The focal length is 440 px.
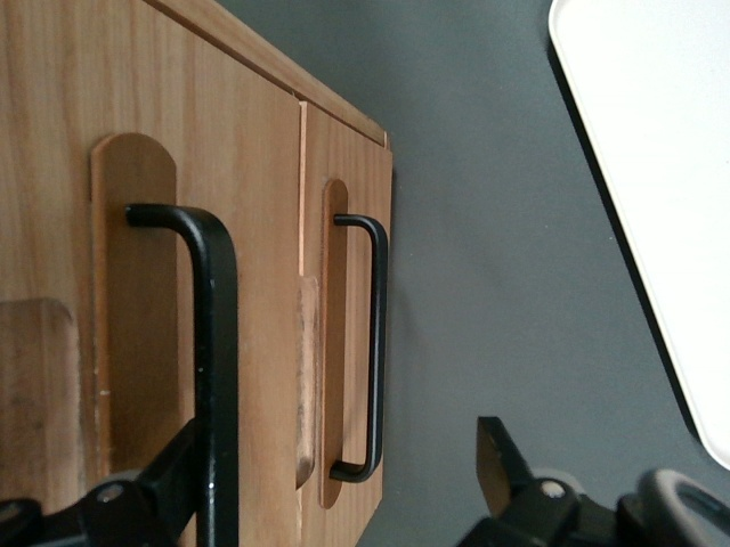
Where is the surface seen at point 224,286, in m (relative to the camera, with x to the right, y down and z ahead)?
(-0.045, 0.004, 0.134)

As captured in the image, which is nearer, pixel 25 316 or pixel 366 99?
pixel 25 316

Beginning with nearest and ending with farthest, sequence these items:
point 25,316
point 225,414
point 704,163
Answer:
1. point 25,316
2. point 225,414
3. point 704,163

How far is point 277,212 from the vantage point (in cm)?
22.4

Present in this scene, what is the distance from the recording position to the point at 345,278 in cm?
28.6

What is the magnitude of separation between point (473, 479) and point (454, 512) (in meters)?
0.04

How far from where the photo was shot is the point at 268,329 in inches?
8.60

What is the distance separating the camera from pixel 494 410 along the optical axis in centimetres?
37.6

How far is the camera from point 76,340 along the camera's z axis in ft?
0.40

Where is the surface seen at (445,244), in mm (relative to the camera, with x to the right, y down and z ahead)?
(65, -25, 378)

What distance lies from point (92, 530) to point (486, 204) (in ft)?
1.10

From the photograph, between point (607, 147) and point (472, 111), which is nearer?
point (607, 147)

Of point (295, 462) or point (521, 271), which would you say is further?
point (521, 271)

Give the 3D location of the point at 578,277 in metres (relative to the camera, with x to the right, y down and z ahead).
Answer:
(0.164, 0.003, 0.344)

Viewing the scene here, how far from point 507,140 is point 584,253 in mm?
109

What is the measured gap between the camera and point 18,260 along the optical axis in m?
0.11

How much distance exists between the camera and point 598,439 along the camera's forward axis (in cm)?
34.9

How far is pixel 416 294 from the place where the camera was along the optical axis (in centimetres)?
39.1

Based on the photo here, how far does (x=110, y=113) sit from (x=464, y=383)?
33.2 centimetres

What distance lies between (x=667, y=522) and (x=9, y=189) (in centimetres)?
16.2

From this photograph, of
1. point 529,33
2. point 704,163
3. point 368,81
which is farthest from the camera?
point 368,81

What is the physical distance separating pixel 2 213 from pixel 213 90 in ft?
0.32

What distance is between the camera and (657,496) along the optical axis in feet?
0.29
